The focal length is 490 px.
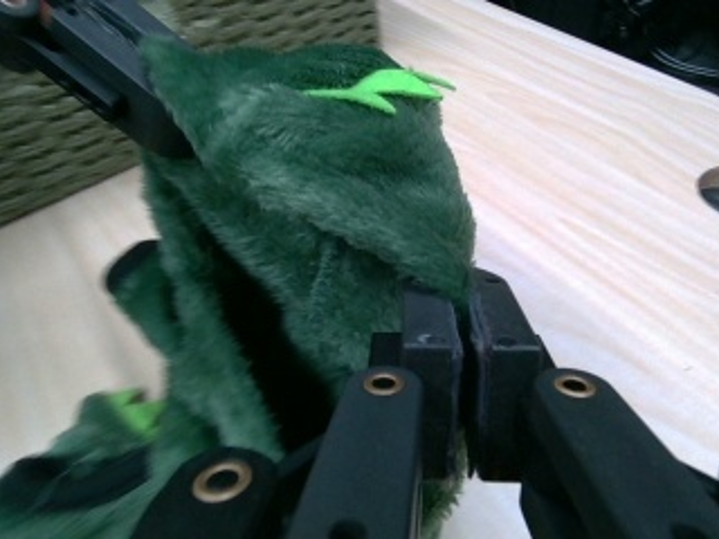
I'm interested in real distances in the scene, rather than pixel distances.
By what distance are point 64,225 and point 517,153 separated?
0.983ft

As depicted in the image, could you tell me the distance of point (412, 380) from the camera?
0.069m

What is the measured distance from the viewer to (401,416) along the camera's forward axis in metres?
0.062

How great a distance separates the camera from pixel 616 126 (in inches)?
12.69

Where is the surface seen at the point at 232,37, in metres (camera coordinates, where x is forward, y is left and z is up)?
(0.346, 0.087, 0.161)

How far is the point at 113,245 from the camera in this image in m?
0.313

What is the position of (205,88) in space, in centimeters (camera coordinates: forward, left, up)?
(11.3, 3.4, 4.1)

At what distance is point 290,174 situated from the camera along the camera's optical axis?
0.093 meters

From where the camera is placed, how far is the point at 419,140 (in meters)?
0.097

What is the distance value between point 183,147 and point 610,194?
0.258 metres

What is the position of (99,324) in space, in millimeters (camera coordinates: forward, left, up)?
(276, 140, -30)

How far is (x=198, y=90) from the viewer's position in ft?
0.380

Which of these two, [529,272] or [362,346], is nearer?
[362,346]

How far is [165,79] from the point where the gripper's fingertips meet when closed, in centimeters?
8.6

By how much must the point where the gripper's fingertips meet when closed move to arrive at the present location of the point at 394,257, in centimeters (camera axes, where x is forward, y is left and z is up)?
(-1.8, 1.2, 0.9)

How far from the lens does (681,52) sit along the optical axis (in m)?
1.505

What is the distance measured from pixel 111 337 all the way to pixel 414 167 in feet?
0.757

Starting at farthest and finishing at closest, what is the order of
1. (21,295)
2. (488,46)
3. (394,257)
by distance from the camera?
1. (488,46)
2. (21,295)
3. (394,257)

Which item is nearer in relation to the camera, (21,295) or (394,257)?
(394,257)

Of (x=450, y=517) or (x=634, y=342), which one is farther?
(x=634, y=342)

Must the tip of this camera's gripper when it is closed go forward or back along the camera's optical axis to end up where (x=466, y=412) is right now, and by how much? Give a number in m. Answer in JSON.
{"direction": "back", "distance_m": 0.030}

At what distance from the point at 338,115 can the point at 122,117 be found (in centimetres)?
7.0

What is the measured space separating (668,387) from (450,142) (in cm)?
20.3

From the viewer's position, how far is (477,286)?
9.4 centimetres

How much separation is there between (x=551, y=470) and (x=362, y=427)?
0.026 m

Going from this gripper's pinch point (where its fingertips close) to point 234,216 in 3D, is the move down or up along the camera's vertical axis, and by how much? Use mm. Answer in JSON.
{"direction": "up", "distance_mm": 18}

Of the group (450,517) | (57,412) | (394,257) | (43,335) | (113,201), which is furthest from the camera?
(113,201)
